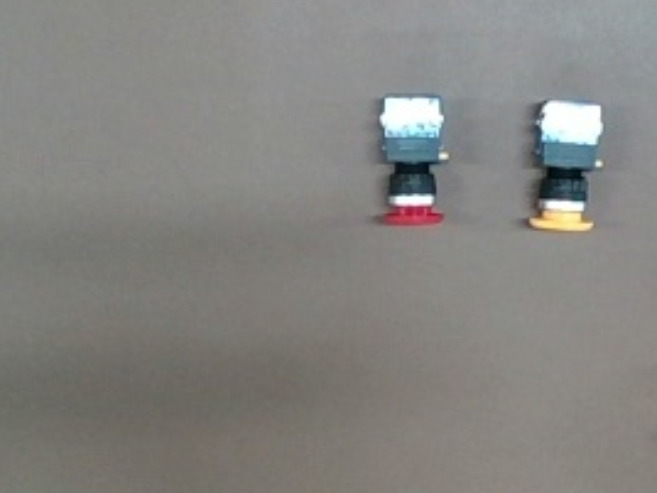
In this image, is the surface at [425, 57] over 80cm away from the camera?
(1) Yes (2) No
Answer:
2
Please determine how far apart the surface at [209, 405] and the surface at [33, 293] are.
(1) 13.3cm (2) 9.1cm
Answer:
1
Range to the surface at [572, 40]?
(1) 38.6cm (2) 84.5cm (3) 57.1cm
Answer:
3
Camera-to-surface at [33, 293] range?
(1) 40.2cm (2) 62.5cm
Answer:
2
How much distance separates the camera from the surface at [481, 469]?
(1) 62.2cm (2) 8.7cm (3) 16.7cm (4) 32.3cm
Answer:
1
